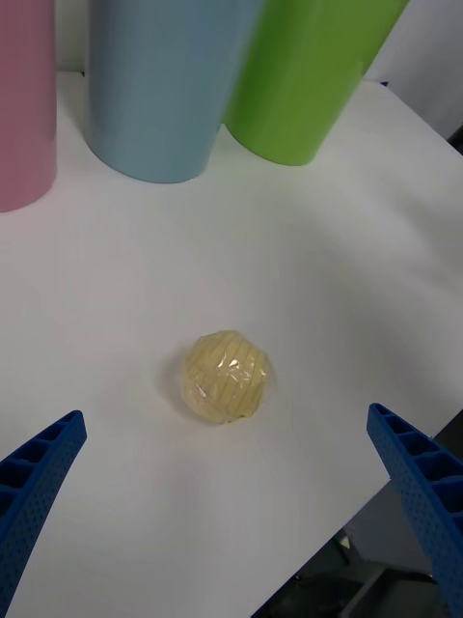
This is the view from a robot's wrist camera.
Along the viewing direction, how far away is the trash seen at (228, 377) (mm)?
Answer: ~266 mm
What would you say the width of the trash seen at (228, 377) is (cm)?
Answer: ~6.5 cm
